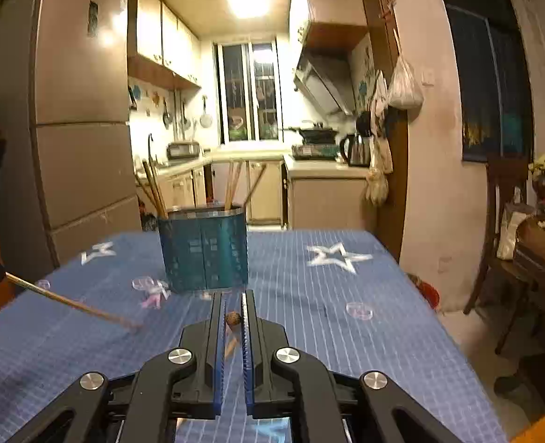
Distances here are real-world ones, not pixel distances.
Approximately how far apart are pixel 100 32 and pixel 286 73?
2720 mm

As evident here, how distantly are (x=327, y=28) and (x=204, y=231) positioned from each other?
162.4cm

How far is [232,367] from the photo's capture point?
0.307 m

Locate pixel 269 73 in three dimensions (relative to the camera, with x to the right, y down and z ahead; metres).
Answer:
(0.009, -1.853, 3.275)

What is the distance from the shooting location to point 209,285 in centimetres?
48.2

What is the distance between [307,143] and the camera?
7.141 feet

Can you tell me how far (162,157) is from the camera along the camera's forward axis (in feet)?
9.543

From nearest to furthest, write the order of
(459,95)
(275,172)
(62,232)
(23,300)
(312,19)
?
1. (23,300)
2. (62,232)
3. (459,95)
4. (312,19)
5. (275,172)

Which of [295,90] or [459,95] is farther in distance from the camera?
[295,90]

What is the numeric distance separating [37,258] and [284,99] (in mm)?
3173

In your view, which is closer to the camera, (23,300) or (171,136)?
(23,300)

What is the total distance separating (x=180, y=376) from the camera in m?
0.071

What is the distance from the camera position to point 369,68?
1577mm

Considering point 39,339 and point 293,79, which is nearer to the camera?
point 39,339

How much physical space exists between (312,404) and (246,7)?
309.4 cm

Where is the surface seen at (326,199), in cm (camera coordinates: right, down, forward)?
(31.4, -12.4, 163.9)

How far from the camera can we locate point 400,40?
1.112 meters

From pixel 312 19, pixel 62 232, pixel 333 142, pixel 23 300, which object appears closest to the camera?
pixel 23 300

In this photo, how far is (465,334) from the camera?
1.276 m

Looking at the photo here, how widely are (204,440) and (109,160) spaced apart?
3.671 ft

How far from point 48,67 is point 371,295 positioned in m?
1.101

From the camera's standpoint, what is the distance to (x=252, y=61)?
3.219 metres

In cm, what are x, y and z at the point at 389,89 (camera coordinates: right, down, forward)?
(57.2, -61.3, 118.4)
